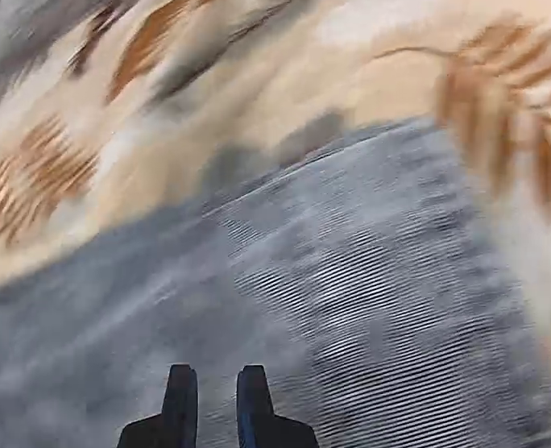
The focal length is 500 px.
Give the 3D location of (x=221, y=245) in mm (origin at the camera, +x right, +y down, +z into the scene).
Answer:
(-20, 8, 189)

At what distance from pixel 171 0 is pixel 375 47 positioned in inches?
9.88

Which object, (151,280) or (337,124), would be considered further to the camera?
(337,124)

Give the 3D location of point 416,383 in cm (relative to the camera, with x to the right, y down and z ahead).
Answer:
(4.2, 4.6, 13.6)

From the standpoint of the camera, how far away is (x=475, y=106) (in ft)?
0.687

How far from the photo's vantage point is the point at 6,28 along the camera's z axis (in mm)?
460

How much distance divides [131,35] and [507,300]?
1.279 feet

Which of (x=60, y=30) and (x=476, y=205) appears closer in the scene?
(x=476, y=205)

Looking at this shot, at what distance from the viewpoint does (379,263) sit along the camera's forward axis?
161 mm

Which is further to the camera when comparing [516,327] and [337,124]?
[337,124]

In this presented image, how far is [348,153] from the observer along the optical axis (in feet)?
0.628

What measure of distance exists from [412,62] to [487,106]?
5.1 cm

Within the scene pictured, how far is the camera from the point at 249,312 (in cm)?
16.8

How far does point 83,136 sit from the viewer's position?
0.339m

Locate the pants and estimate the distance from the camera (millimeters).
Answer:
[283, 323], 162 millimeters

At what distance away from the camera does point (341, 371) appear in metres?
0.147

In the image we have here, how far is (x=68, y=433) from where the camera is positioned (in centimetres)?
16.5

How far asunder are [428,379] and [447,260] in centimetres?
3.9
